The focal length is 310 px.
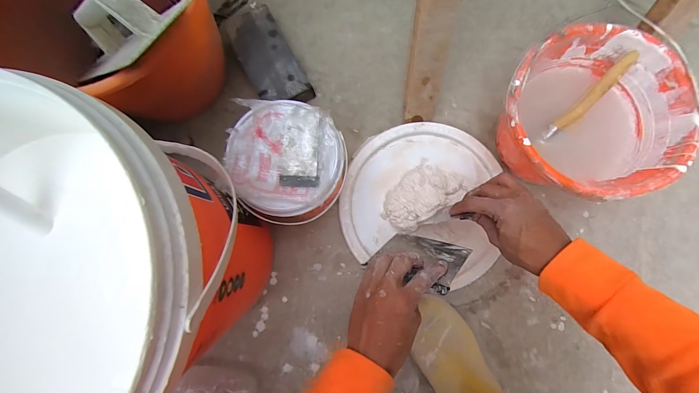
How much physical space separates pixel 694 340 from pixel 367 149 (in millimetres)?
442

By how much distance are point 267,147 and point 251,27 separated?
290 mm

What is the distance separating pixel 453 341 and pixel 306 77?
527 mm

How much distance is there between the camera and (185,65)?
456mm

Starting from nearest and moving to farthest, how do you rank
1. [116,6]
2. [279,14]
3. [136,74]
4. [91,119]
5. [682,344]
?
[91,119] → [682,344] → [116,6] → [136,74] → [279,14]

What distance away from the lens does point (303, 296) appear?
542 mm

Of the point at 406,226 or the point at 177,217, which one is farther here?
the point at 406,226

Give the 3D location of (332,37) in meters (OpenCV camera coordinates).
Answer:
(-0.034, -0.311, 0.602)

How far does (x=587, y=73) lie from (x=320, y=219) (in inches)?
19.47

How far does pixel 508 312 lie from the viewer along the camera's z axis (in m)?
0.53

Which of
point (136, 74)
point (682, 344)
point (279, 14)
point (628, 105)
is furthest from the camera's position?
point (279, 14)

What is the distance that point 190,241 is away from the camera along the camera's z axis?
0.21 metres

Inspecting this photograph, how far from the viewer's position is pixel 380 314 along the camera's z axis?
0.33m

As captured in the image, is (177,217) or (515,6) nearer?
(177,217)

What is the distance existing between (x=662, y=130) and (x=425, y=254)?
0.39 meters

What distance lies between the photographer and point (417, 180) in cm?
54.1

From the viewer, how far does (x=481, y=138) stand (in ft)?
1.87

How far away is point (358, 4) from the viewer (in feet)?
1.99

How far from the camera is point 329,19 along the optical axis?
60.5 centimetres

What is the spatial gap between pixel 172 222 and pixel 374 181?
395mm

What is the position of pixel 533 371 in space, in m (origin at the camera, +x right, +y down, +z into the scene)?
(0.311, 0.294, 0.519)

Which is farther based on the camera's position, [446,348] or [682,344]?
[446,348]

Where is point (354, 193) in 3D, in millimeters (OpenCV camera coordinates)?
(8, -6, 553)
